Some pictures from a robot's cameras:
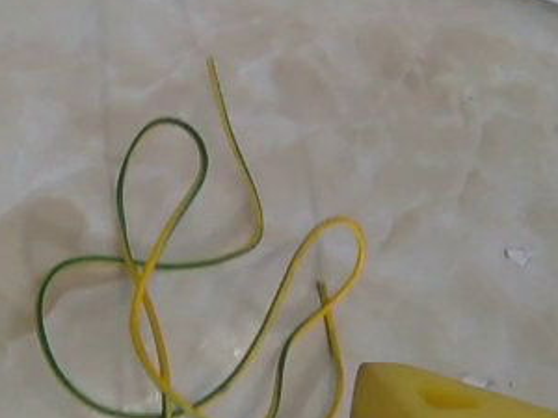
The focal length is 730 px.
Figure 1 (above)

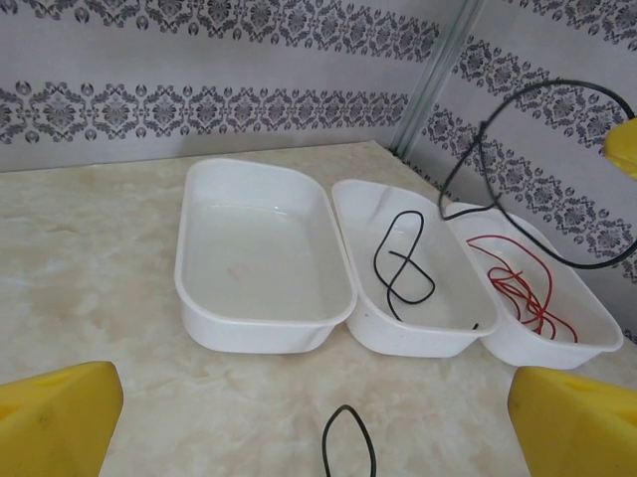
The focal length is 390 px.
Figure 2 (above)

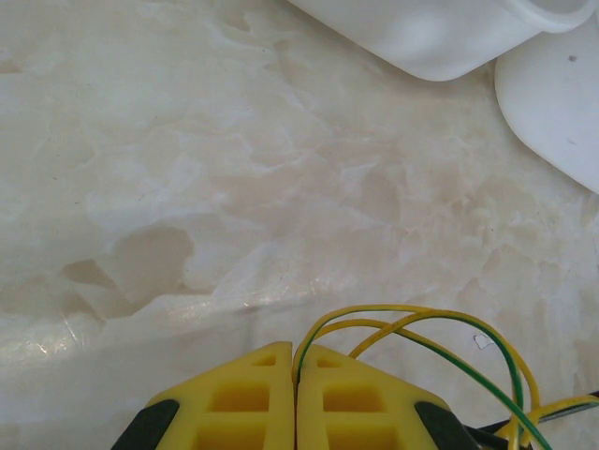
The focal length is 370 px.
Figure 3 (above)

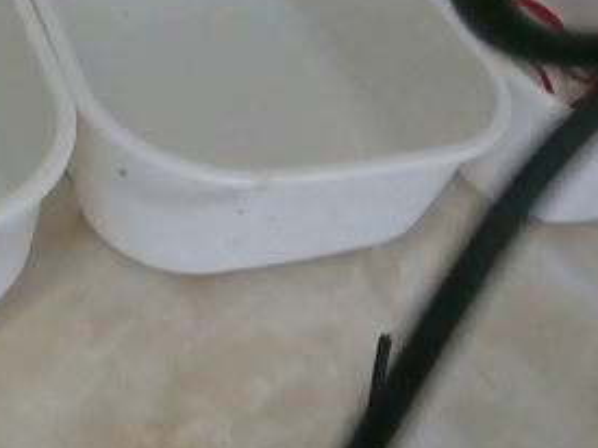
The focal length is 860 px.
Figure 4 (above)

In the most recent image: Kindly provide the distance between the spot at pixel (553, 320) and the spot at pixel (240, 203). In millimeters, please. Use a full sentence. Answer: distance from the spot at pixel (553, 320) to the spot at pixel (240, 203) is roughly 146 millimetres
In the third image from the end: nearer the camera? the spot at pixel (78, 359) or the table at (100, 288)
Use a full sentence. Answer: From the camera's viewpoint, the closer of the spot at pixel (78, 359) and the table at (100, 288) is the spot at pixel (78, 359).
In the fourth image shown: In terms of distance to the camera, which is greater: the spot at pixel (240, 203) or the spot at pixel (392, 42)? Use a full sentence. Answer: Between the spot at pixel (240, 203) and the spot at pixel (392, 42), the greater distance from the camera belongs to the spot at pixel (392, 42).
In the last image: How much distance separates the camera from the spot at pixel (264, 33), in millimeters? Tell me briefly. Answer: The spot at pixel (264, 33) sits 408 millimetres from the camera.
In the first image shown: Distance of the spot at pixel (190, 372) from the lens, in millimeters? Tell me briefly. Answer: The spot at pixel (190, 372) sits 174 millimetres from the camera.
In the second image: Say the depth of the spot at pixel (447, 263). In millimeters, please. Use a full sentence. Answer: The range from the camera to the spot at pixel (447, 263) is 498 millimetres.
